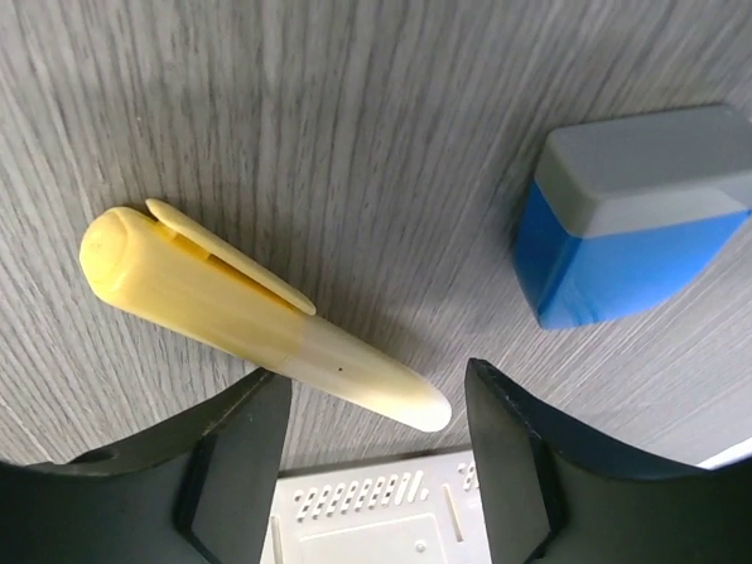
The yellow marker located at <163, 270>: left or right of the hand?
Left
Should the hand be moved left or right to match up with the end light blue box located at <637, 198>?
Right
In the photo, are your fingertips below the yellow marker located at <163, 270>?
Yes
